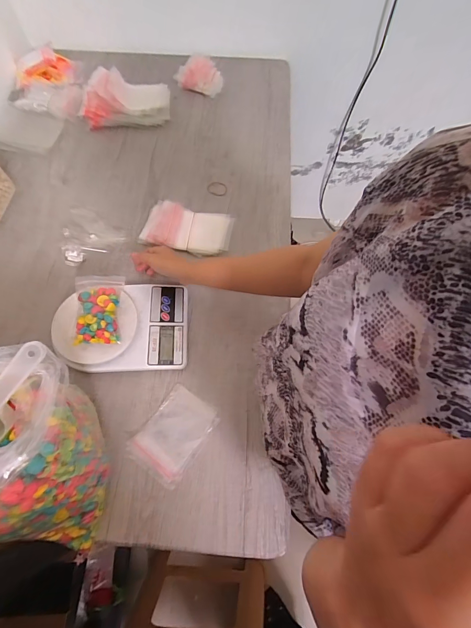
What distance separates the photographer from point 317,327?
0.272 metres

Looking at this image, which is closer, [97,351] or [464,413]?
[464,413]

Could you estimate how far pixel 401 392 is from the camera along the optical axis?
0.224 metres

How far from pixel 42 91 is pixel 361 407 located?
97.4 centimetres

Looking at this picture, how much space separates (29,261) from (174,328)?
1.055 feet

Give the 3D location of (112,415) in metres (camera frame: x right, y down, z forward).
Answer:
(-0.195, 0.161, 0.510)

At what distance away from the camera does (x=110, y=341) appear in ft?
1.660

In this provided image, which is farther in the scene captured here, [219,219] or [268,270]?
[219,219]

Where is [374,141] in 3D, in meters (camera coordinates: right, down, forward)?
(0.521, -0.649, 1.207)

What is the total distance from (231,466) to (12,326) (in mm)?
437

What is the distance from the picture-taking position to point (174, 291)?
578 millimetres

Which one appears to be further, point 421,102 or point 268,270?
point 421,102

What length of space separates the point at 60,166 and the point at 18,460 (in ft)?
2.174

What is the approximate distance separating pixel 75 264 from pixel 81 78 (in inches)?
21.49

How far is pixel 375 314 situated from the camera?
238 mm

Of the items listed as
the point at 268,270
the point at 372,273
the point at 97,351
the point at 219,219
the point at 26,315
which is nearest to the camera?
the point at 372,273

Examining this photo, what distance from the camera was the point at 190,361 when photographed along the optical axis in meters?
0.535

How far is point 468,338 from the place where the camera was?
190 mm

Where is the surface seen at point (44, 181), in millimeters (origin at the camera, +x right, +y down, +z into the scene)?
(-415, -287, 698)

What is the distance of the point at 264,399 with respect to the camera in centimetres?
40.1

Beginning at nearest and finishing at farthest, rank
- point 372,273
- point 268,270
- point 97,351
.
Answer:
point 372,273 < point 268,270 < point 97,351

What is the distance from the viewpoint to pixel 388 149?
1.235 metres

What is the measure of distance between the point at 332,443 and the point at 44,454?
255mm
